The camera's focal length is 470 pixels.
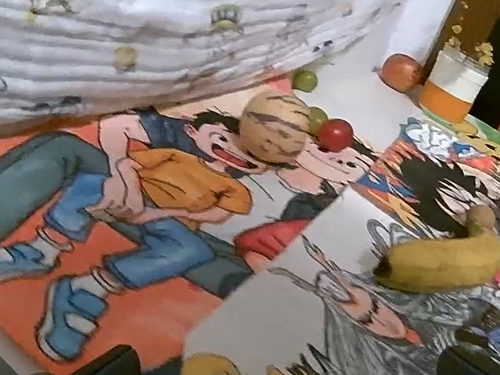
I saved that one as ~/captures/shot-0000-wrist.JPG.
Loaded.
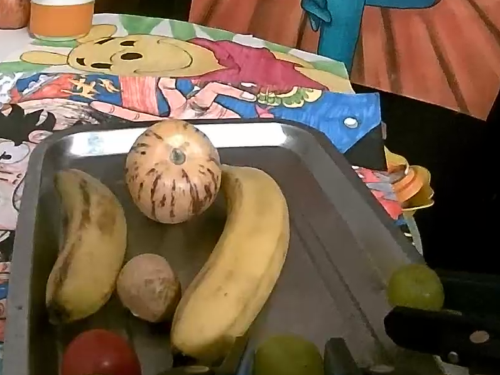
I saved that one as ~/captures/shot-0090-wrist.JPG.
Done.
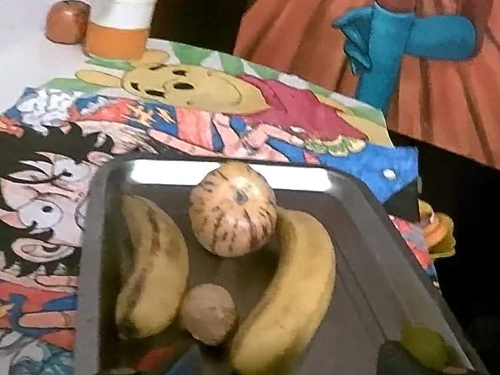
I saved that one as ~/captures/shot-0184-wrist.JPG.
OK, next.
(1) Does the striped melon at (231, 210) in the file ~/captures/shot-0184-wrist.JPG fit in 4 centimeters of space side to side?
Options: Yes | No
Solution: No
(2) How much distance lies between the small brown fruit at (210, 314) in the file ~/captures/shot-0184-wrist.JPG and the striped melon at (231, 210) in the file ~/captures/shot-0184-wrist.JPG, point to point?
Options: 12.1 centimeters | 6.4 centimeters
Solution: 6.4 centimeters
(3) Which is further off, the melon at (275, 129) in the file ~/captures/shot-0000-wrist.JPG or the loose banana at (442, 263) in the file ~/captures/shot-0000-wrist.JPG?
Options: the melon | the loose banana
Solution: the melon
